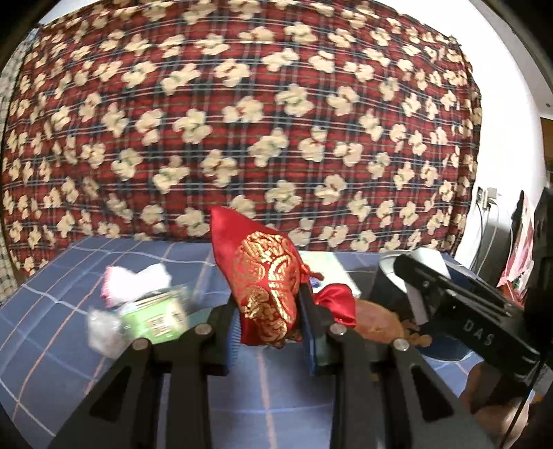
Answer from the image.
<question>Roughly how much farther back than the spot at <123, 271> is the spot at <114, 99>?</question>
<answer>I'd say 5.3 cm.</answer>
<question>closer to camera: the spot at <411, 335> or the spot at <444, 237>?</question>
<answer>Going with the spot at <411, 335>.</answer>
<question>Estimate depth: the spot at <330, 349>.</question>
<answer>Roughly 7.0 cm.</answer>
<question>Are the camera and the spot at <92, 272> separated by more than 20 cm? (Y/N)</question>
<answer>Y</answer>
<question>I'd like the distance from the camera to the spot at <382, 362>.</question>
<answer>About 6.1 cm from the camera.</answer>
<question>Q: distance between the spot at <411, 335> and the spot at <92, 272>?</question>
<answer>About 51.5 cm apart.</answer>
